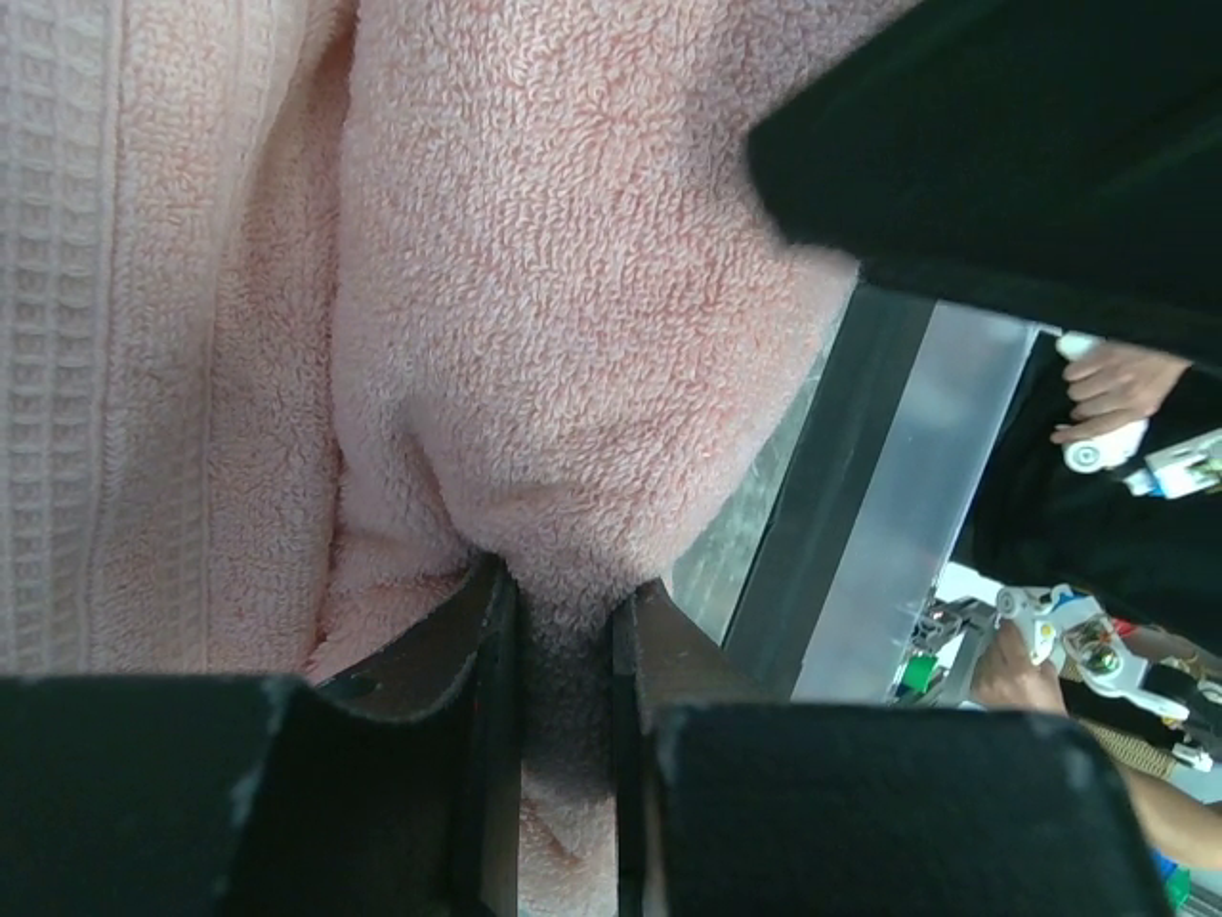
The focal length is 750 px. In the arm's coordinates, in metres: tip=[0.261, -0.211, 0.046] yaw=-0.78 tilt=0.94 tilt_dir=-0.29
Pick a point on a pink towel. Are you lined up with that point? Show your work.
Pink towel: at (388, 287)
Where the gripper would land if lowered vertically: (461, 491)
Error right in the picture ≈ -0.029 m
Error up in the picture ≈ 0.057 m
Picture right, in the arm's axes = (cos(yaw), sin(yaw)) = (cos(-0.78), sin(-0.78)) = (0.711, -0.703)
Picture up, in the arm's axes = (-sin(yaw), cos(yaw)) = (0.703, 0.711)
Move = error right × picture right + error up × picture up = -0.029 × (0.711, -0.703) + 0.057 × (0.703, 0.711) = (0.019, 0.061) m
New position = tip + move = (0.261, -0.211) + (0.019, 0.061) = (0.280, -0.150) m
Distance to move = √(0.019² + 0.061²) = 0.064 m
Lined up (within 0.02 m)? 0.064 ≥ 0.02, so no
